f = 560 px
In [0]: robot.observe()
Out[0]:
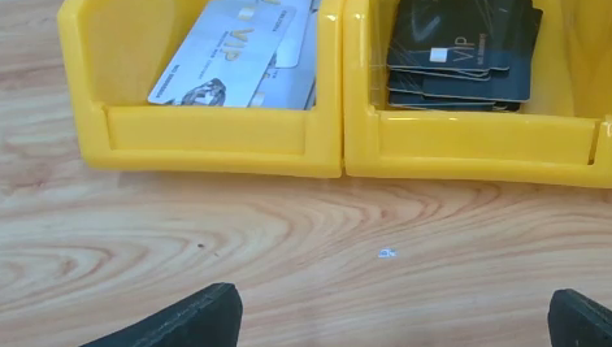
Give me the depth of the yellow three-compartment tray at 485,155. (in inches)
9.0
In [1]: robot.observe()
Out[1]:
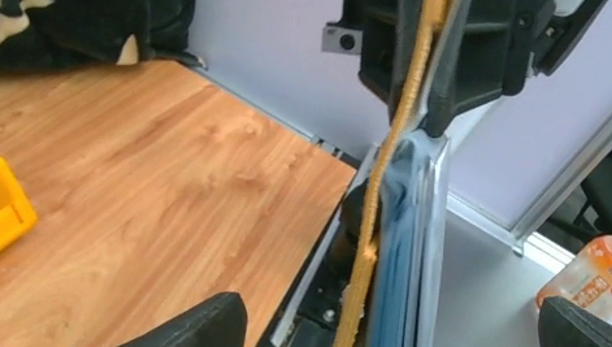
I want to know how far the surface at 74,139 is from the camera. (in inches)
27.7
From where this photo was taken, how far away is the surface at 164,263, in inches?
24.3
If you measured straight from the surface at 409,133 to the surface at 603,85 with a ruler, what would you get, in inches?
30.1
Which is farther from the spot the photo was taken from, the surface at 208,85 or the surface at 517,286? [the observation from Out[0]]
surface at 208,85
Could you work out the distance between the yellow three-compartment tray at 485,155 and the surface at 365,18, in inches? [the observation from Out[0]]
2.9
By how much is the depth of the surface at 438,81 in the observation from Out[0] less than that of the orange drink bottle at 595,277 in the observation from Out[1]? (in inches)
16.9
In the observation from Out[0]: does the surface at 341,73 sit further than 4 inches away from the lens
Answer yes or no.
Yes
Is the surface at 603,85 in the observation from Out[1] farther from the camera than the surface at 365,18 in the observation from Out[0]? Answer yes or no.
Yes
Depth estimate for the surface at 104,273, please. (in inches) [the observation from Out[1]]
22.9
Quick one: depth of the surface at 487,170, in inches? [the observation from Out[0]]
9.1
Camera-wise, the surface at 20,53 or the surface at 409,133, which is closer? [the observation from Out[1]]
surface at 409,133
